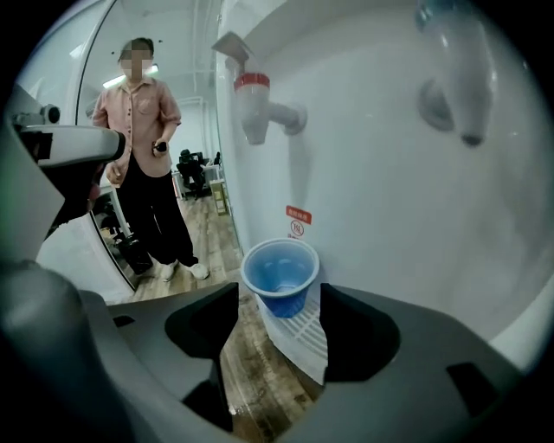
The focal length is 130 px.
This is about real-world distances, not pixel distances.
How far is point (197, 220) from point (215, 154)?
268.7 cm

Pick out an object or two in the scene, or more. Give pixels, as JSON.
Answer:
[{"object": "person", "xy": [143, 157]}, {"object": "blue tap", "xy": [459, 96]}, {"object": "red tap", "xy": [255, 105]}, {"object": "blue cup", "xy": [279, 278]}]

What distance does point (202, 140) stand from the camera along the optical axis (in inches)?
122.13

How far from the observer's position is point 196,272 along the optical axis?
2.490 ft

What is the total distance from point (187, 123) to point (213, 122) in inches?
29.10

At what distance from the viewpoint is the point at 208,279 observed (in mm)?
768

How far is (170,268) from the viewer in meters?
0.802

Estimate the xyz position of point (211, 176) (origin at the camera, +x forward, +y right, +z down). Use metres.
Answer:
(3.368, -1.875, -1.245)

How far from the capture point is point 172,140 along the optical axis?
2.664 m

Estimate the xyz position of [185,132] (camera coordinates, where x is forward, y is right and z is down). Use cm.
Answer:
(277.3, -255.8, -244.6)

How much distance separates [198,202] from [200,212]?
2.353 ft

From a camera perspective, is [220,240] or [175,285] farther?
[220,240]

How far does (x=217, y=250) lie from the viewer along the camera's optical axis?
1.050m

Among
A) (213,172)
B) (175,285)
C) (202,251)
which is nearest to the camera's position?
(175,285)

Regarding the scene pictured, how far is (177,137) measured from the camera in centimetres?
269.3

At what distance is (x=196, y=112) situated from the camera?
8.774 ft

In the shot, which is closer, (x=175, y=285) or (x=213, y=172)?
(x=175, y=285)

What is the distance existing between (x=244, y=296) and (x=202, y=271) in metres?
0.368
